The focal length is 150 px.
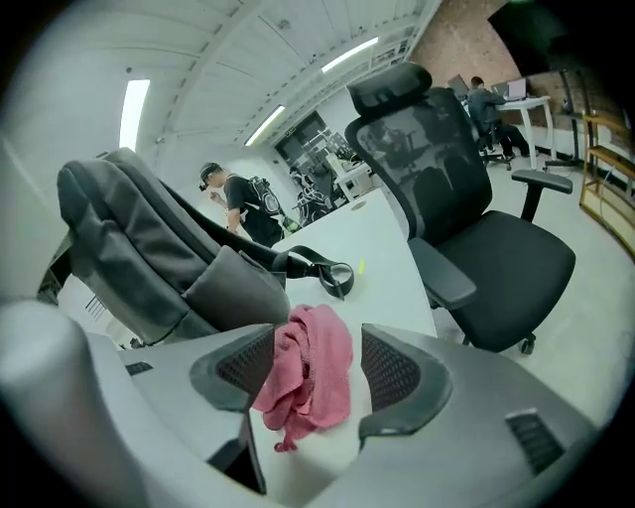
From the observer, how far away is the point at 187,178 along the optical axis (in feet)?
8.935

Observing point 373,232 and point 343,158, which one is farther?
point 343,158

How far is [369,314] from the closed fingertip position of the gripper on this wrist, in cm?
9.6

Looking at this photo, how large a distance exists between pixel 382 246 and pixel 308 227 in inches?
18.73

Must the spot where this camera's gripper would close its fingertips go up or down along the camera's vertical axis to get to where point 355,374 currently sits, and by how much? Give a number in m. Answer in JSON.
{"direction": "down", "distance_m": 0.068}

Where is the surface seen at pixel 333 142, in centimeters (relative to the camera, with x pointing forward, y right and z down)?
(139.6, 20.4, -116.7)

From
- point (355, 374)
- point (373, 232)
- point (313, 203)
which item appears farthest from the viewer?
point (313, 203)

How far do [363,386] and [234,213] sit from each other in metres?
1.325

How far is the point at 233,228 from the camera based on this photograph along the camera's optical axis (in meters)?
1.147

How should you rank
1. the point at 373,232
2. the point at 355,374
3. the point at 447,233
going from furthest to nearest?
1. the point at 447,233
2. the point at 373,232
3. the point at 355,374

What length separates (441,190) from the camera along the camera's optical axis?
445 mm

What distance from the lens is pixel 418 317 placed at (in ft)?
0.413

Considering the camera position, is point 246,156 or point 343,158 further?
point 246,156

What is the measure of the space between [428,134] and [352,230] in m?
0.496

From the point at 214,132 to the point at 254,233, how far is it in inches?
108.13

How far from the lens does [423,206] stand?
0.479 meters

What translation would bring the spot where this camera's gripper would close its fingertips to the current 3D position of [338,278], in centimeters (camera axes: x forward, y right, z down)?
(14.7, 4.8, -0.6)

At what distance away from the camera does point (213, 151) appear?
2599 mm

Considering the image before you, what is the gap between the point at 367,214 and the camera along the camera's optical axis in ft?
1.294

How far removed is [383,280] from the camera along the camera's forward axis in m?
0.192

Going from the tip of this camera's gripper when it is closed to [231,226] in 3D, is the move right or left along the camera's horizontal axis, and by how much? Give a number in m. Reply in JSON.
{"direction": "left", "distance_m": 0.680}

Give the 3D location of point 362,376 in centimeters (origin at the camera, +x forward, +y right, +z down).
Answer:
(11.5, 4.6, 11.9)

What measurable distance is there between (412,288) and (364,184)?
265.5 centimetres

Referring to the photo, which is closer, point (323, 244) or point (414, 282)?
point (414, 282)

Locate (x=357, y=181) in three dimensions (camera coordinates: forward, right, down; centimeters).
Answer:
(241.5, 74.4, -121.9)

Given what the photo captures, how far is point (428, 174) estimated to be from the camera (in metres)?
0.439

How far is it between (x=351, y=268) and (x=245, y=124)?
4.166 meters
